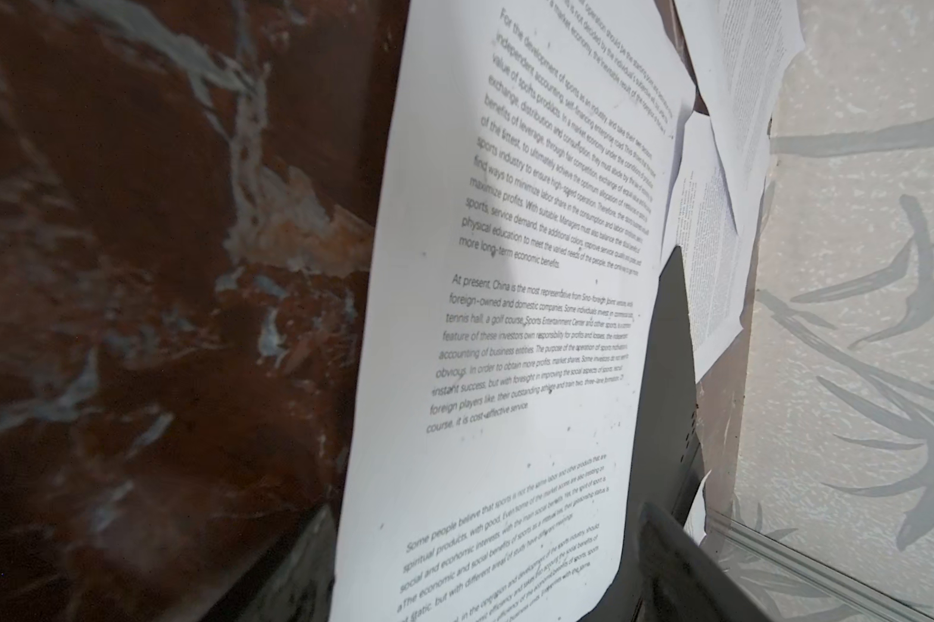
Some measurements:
the sheet at pixel 542,102 horizontal side vs hand: Right.
the sheet at pixel 542,102 z distance from camera: 13.6 cm.
wrist cam up-down from the gripper's centerline to the sheet at pixel 542,102: Up 8.1 cm.
